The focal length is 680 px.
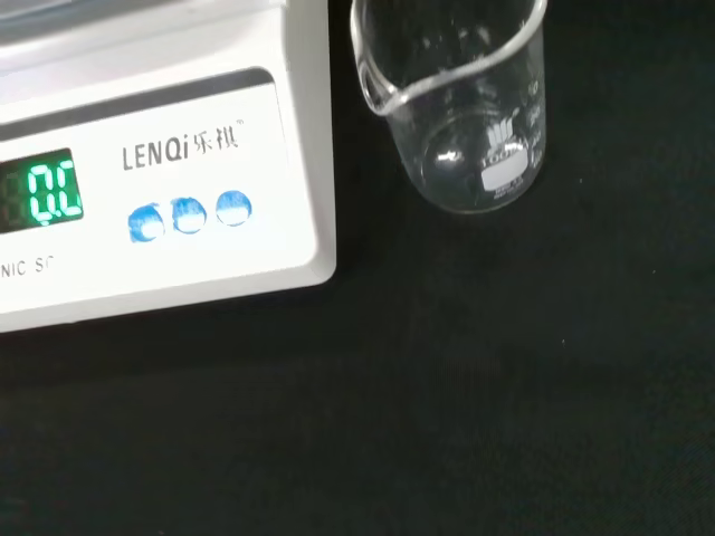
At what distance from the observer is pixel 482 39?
215 millimetres

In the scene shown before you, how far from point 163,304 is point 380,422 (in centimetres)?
8.6

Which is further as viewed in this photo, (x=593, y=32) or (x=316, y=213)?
(x=593, y=32)

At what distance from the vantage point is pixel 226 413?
23.4cm

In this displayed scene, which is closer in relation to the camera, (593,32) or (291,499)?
(291,499)

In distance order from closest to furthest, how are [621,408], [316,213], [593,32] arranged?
[621,408] → [316,213] → [593,32]

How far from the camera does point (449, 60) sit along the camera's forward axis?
0.219 meters

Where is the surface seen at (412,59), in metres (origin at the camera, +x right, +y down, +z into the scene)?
(0.016, -0.065, 0.212)

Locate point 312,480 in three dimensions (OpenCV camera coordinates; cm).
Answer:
(-1.5, 6.7, 21.7)

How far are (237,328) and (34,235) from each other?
0.253 ft

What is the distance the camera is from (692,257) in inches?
8.47

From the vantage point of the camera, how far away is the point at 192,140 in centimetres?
22.8

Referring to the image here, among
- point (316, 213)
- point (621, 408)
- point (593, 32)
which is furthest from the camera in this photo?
point (593, 32)

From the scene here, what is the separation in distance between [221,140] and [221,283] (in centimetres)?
4.7

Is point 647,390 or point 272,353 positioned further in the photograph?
point 272,353

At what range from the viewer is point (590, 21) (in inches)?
10.25

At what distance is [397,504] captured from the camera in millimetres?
208

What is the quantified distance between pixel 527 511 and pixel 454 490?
0.022 meters

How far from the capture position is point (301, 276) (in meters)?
0.227

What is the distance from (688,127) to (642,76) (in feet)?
0.087

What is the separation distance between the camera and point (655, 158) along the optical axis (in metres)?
0.232

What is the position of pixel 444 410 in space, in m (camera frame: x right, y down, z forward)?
(0.026, 0.045, 0.215)

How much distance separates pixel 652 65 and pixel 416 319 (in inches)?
4.93
